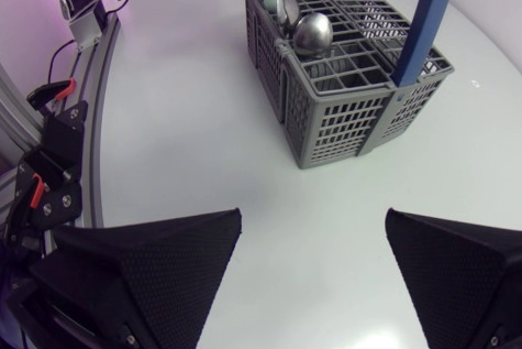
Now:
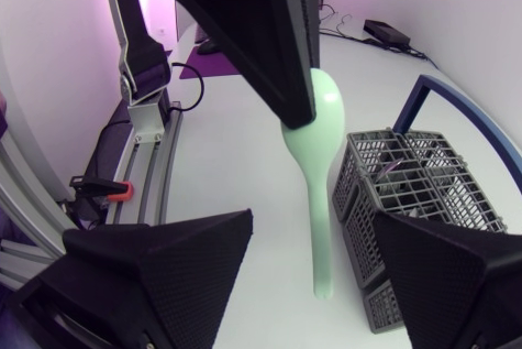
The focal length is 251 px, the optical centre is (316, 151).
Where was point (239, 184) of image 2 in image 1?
[166, 55]
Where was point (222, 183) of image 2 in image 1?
[152, 59]
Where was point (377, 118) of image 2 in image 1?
out of view
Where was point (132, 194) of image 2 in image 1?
[74, 86]
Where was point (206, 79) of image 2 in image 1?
out of view
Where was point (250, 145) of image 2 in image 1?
[178, 26]
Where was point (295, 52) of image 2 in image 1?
moved
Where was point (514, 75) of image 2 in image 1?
out of view
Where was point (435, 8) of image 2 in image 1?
out of view
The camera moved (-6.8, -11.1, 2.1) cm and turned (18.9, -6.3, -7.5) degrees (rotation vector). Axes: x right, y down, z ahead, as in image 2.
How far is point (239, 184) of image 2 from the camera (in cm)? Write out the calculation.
Match in image 1: (166, 55)
Lens distortion: too large to triangulate
Depth by eye ≈ 36.4 cm
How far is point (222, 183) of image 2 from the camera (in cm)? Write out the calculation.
Match in image 1: (152, 59)
Lens distortion: too large to triangulate
Depth by eye ≈ 36.1 cm
